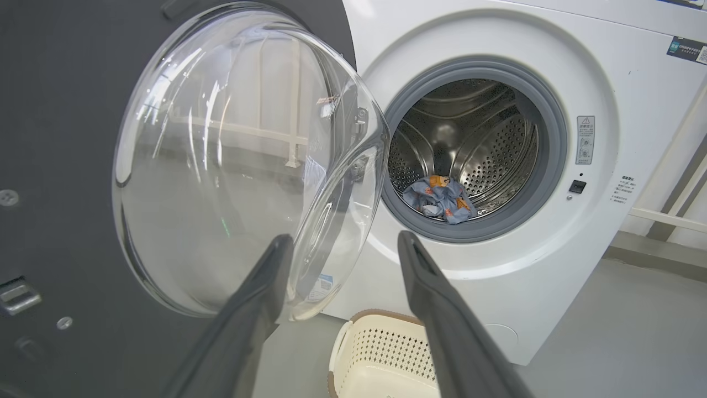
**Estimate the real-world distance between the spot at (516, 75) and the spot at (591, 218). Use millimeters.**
269 mm

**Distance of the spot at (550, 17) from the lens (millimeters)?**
345 mm

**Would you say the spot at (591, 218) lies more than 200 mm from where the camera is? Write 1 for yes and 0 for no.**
1

